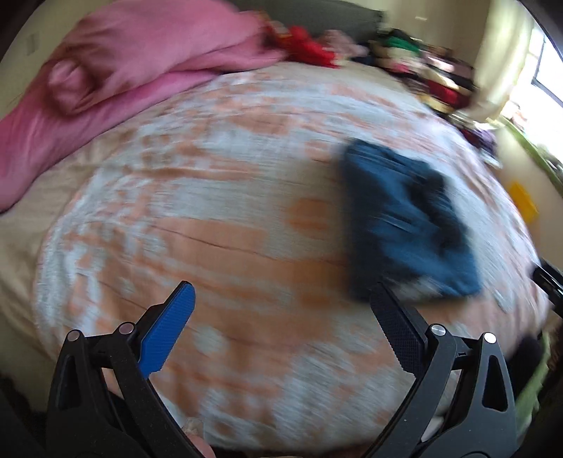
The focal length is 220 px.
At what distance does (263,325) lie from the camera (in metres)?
0.158

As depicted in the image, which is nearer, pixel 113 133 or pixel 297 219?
pixel 297 219

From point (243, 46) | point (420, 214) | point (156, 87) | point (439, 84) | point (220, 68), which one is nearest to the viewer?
point (420, 214)

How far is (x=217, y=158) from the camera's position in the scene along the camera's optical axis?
267 mm

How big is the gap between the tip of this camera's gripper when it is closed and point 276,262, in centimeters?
5.7

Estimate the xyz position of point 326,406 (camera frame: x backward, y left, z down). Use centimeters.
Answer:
(-12.9, -3.7, 14.8)

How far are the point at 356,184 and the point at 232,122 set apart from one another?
22.9 centimetres

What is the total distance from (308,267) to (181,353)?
0.432 feet

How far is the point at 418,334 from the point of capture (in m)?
0.061

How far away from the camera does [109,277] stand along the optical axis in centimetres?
15.4

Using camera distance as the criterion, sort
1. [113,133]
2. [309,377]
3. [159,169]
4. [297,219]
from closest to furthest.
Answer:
[309,377]
[297,219]
[159,169]
[113,133]

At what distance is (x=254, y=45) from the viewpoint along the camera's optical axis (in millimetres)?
685

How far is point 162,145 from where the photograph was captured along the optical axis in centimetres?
27.0

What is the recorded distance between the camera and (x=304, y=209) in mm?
228

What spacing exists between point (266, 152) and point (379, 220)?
0.182 m

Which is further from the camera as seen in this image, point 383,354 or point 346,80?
point 346,80

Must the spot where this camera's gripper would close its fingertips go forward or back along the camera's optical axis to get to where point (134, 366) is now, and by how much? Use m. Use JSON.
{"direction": "back", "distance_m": 0.087}

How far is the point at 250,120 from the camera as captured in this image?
1.054 ft

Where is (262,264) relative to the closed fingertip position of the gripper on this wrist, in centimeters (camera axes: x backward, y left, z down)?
(-5.4, 1.6, -0.1)

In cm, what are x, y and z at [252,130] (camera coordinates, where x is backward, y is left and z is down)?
(-30.8, 4.4, -14.4)

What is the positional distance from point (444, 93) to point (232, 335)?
1.976 m

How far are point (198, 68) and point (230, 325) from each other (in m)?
0.614

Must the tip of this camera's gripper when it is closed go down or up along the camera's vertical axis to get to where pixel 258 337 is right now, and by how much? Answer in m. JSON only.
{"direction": "down", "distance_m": 0.052}

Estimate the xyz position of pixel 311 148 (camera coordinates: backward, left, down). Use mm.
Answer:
(-298, -44, -110)

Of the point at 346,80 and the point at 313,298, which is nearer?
the point at 313,298

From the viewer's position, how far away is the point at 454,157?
16.04 inches

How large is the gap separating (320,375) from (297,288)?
0.078 metres
